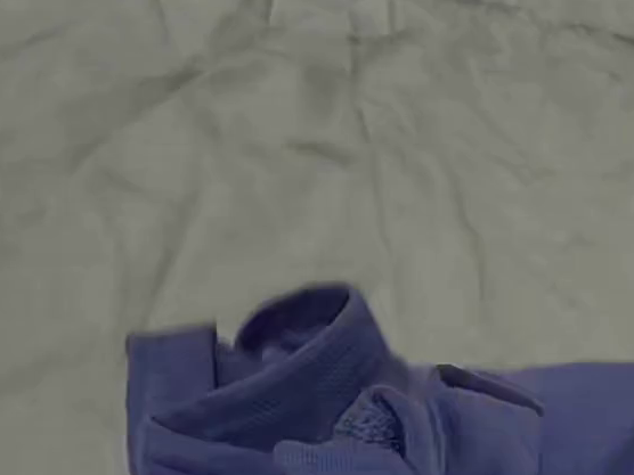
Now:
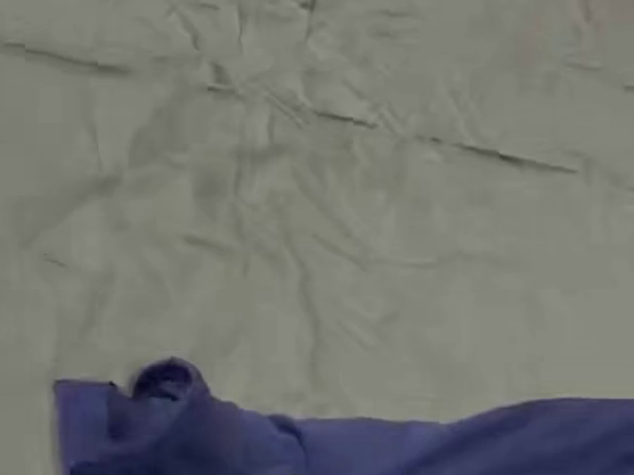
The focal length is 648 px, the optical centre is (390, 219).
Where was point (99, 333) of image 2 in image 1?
[178, 280]
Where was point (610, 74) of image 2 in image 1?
out of view
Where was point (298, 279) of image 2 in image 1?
[447, 194]
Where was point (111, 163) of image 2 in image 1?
[187, 54]
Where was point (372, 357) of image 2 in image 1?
[554, 295]
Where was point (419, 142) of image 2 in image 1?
[567, 31]
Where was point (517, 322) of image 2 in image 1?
out of view
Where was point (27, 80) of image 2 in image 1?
out of view
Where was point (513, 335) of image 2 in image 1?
out of view
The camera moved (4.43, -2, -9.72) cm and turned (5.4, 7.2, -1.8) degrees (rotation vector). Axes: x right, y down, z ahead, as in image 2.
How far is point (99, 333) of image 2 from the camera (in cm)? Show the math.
In image 1: (178, 280)
Lens distortion: too large to triangulate
Estimated depth ~ 30.7 cm
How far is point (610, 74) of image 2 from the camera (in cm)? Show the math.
In image 1: out of view, so can't triangulate
Estimated depth ~ 80.6 cm
